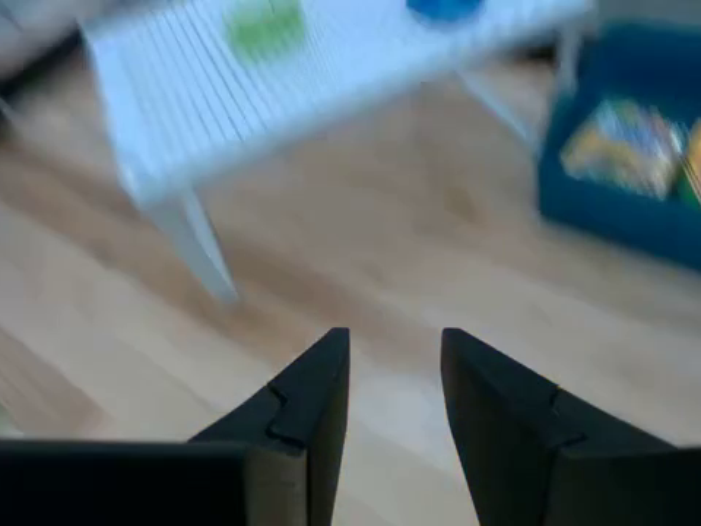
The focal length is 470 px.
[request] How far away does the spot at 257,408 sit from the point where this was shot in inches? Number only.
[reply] 2.7
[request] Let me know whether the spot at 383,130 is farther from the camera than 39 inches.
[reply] nope
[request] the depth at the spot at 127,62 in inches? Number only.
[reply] 13.5
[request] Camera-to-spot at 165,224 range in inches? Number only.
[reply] 11.4
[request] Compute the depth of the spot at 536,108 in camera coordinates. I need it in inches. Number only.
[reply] 17.6
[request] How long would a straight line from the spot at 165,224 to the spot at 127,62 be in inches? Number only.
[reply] 5.7
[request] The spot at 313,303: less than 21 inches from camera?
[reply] yep
